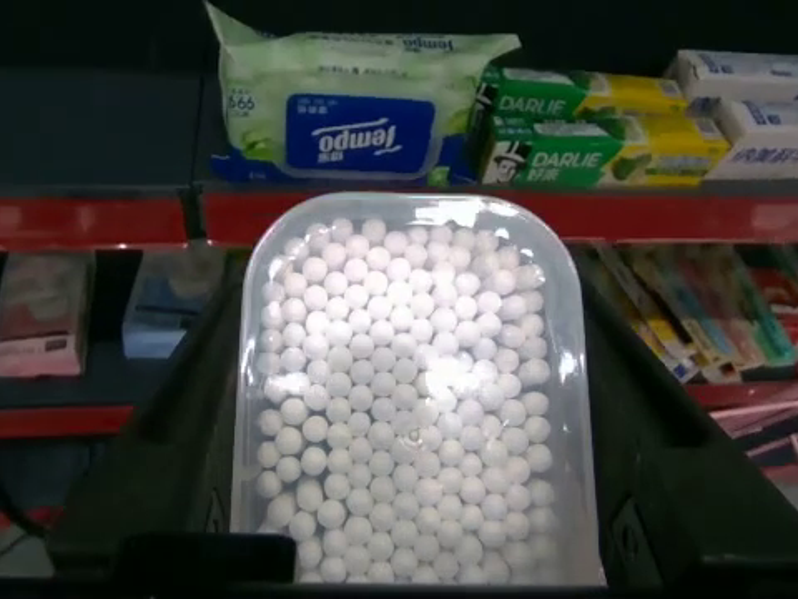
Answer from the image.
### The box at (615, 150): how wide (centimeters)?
5.0 centimeters.

